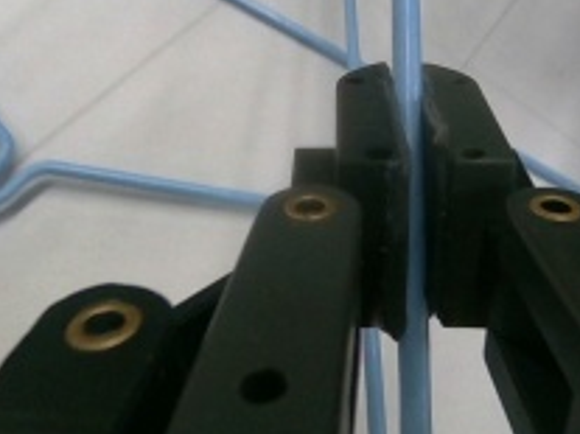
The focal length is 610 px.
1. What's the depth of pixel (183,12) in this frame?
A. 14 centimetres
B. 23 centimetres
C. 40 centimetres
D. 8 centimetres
B
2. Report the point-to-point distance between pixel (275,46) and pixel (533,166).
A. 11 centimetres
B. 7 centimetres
A
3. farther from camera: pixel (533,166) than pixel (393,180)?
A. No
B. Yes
B
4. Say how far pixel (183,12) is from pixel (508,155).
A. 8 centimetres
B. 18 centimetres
B
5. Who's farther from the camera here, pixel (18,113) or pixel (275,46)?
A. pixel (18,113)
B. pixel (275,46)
B
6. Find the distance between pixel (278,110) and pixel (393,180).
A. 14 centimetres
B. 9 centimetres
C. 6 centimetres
A
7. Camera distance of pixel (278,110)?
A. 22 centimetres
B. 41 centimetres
A
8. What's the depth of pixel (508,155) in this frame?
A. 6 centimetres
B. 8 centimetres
B
